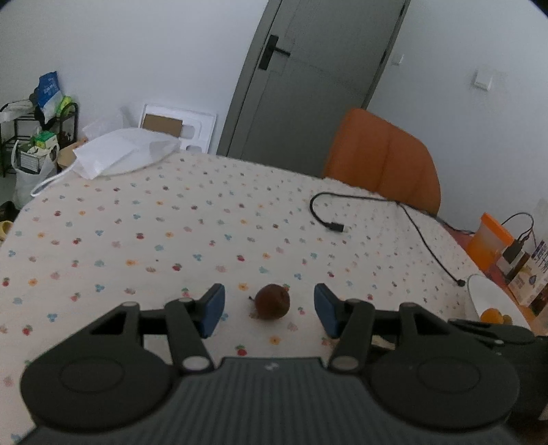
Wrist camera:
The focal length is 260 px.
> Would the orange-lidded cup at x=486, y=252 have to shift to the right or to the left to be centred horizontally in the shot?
left
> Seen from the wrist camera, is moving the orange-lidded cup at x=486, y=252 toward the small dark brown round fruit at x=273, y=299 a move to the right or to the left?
left
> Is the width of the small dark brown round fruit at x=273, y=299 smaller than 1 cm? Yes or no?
no
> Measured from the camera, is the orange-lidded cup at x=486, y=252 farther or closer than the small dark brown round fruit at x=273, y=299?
farther
